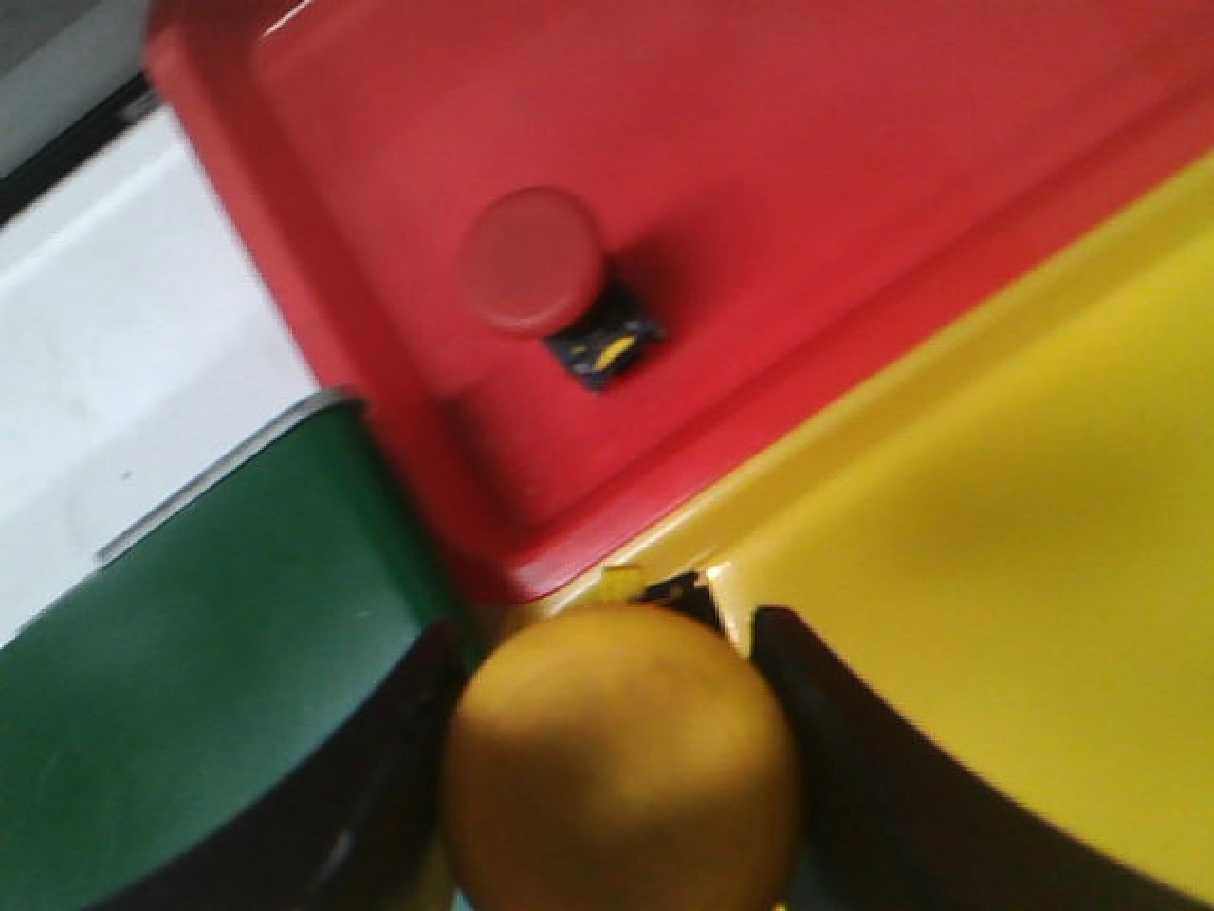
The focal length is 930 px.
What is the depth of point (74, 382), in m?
0.35
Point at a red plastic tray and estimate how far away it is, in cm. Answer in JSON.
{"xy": [816, 179], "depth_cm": 29.3}
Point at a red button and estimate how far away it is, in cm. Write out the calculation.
Pixel: (533, 264)
Endpoints: (518, 190), (547, 335)
Size in the image = √((547 - 518)² + (335 - 190)²) = 148 px
Real size ≈ 3.7 cm
Depth = focal length · real size / size in the image = 930 · 3.7 / 148 = 23.2 cm
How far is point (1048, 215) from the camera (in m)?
0.25
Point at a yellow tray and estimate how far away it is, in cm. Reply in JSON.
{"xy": [989, 526], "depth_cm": 26.7}
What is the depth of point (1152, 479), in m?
0.26
